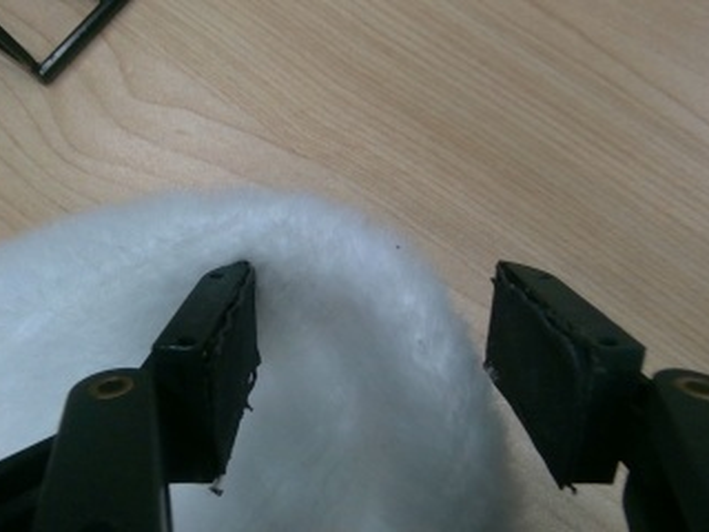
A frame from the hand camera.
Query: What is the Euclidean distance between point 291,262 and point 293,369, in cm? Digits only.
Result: 2.7
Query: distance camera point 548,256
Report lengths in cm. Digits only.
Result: 14.1
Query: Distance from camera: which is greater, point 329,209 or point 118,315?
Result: point 329,209
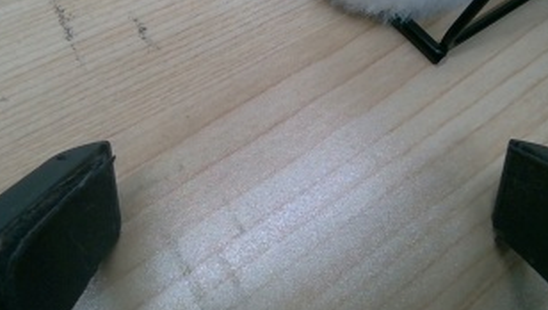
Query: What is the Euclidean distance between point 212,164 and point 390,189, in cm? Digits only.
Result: 4.7
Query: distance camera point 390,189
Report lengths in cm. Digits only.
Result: 10.2
